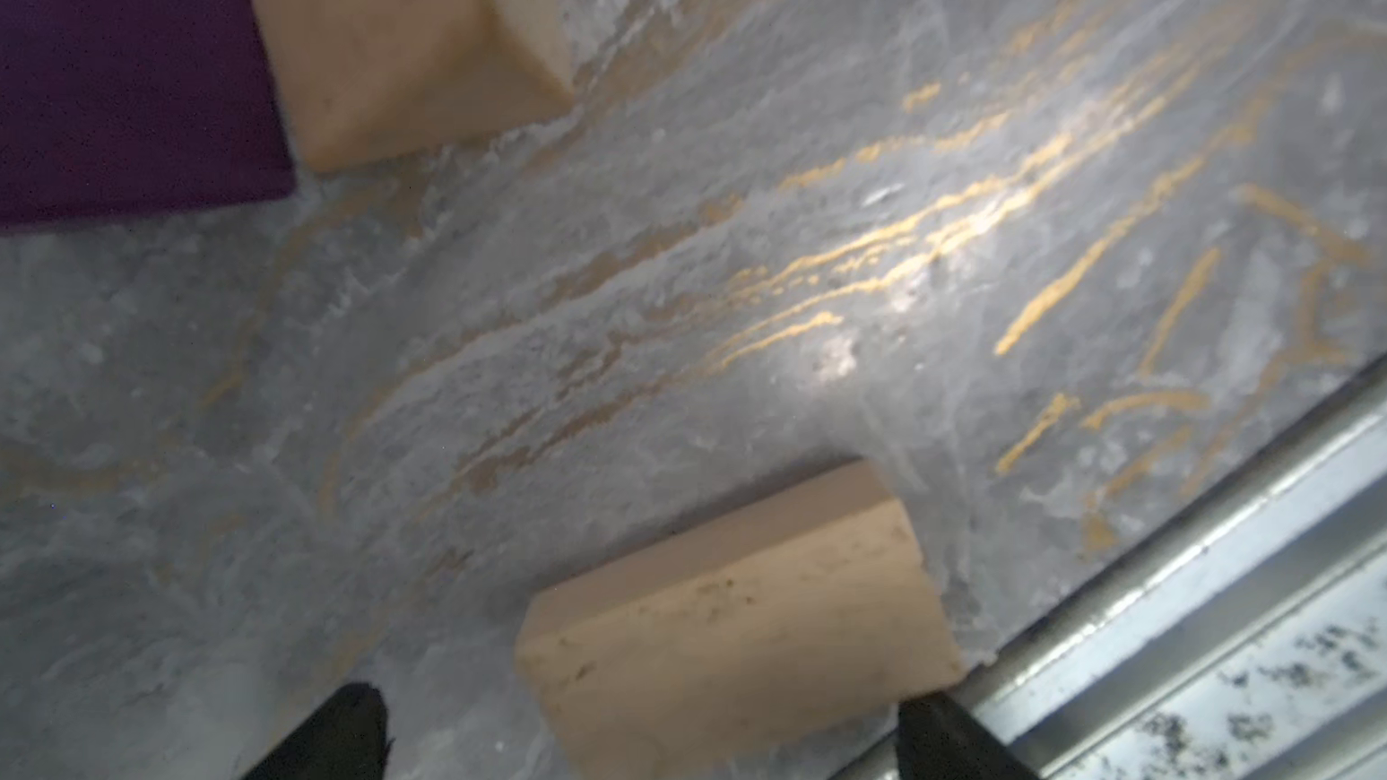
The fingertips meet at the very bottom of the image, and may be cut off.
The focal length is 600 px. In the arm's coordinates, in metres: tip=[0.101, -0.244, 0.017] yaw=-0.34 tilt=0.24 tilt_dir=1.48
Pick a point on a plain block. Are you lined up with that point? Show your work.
Plain block: pixel (736, 626)
Spot straight below the gripper: (642, 720)
Error right in the image ≈ 0.014 m
Error up in the image ≈ 0.019 m
Image right, in the arm's axes = (cos(yaw), sin(yaw)) = (cos(-0.34), sin(-0.34)) = (0.943, -0.333)
Image up, in the arm's axes = (-sin(yaw), cos(yaw)) = (0.333, 0.943)
Move = error right × image right + error up × image up = 0.014 × (0.943, -0.333) + 0.019 × (0.333, 0.943) = (0.020, 0.013) m
Goal = tip + move = (0.101, -0.244) + (0.020, 0.013) = (0.121, -0.231) m
Distance to move = √(0.020² + 0.013²) = 0.024 m
Lined up (within 0.02 m)? 0.024 ≥ 0.02, so no
